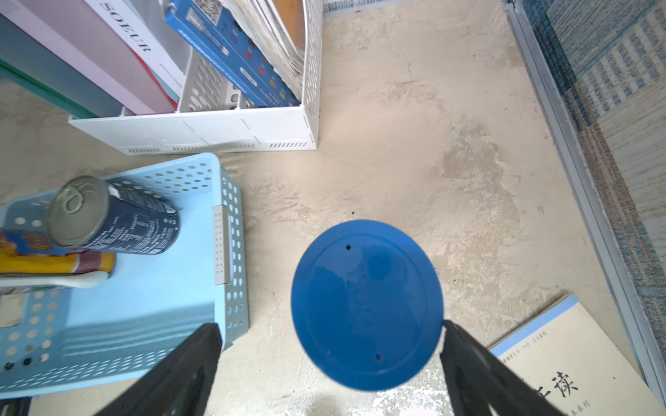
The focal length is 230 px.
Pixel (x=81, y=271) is 4.3 cm above the table.
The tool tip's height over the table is 21.3 cm.
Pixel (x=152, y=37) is 14.2 cm above the table.
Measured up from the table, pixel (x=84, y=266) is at 4.3 cm.
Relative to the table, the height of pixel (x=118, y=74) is 13.2 cm.
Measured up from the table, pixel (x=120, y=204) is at 9.4 cm.
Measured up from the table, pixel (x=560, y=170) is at 0.0 cm.
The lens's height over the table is 31.8 cm.
